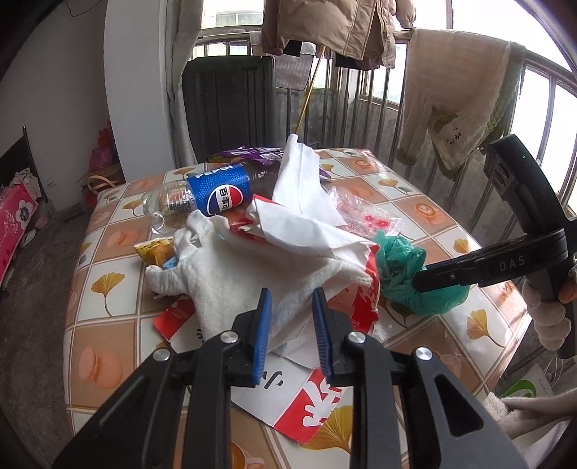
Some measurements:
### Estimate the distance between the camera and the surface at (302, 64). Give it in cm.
109.9 centimetres from the camera.

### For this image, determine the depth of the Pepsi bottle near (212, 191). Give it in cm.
Around 26.6 centimetres.

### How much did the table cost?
I can't tell the table's price from the photo.

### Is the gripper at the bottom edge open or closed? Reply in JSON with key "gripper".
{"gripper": "open"}

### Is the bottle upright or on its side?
The bottle is lying on its side.

